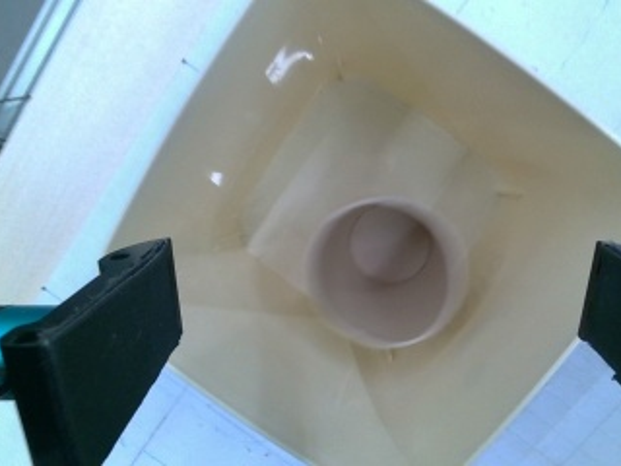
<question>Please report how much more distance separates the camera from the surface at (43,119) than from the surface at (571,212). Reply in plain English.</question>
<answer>13.8cm.</answer>
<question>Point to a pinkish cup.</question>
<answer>(387,270)</answer>
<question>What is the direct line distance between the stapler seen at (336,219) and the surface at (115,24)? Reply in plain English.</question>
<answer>No stapler in view, so I can't say.</answer>
